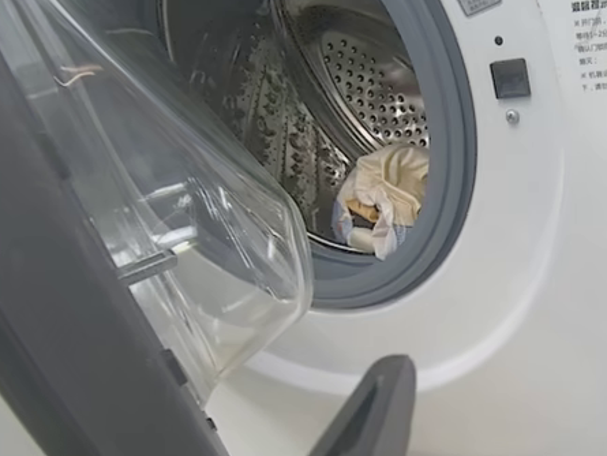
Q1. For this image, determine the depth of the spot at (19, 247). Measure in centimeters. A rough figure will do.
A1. 23 cm

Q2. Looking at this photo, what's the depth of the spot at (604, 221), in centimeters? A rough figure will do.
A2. 38 cm

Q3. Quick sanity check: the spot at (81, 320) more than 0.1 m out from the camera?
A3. yes

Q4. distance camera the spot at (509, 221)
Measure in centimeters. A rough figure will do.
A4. 45 cm

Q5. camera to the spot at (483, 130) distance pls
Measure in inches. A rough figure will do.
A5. 17 in

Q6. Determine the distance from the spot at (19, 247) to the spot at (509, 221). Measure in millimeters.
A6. 304 mm

